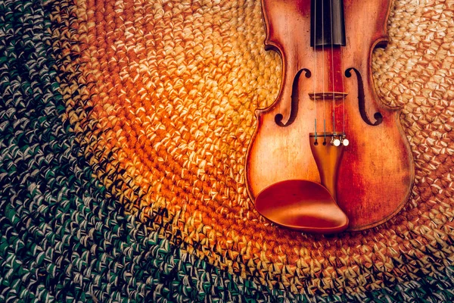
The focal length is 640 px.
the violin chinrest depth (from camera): 77.4 cm
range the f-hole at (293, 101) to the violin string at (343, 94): 6.0 cm
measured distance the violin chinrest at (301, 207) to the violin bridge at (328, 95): 13.7 cm
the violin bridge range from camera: 76.7 cm
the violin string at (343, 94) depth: 76.7 cm
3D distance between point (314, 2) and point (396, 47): 13.8 cm
